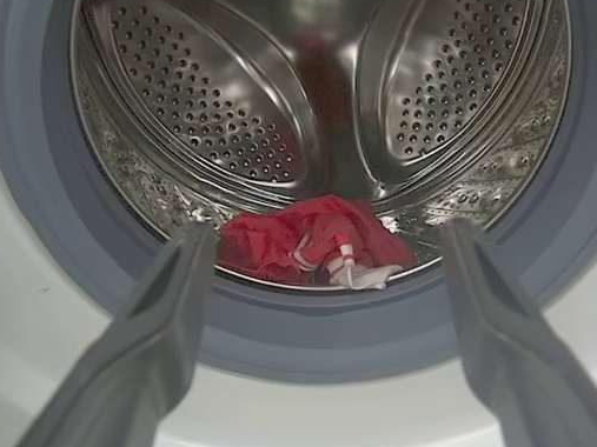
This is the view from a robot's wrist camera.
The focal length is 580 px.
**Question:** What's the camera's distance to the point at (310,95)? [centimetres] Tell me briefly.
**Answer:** In this image, the depth of the point at (310,95) is roughly 67.6 centimetres.

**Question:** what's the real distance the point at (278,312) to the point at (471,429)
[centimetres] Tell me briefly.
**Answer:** Taking depth into account, the point at (278,312) and the point at (471,429) are 15.6 centimetres apart.

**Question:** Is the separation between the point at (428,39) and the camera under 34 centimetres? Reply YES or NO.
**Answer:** NO

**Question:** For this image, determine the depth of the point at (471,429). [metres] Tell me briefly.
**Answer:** The distance between the lens and the point at (471,429) is 0.398 metres.

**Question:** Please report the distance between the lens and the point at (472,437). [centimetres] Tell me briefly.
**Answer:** The distance from the camera to the point at (472,437) is 39.7 centimetres.

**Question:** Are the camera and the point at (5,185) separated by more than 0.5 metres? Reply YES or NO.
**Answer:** NO

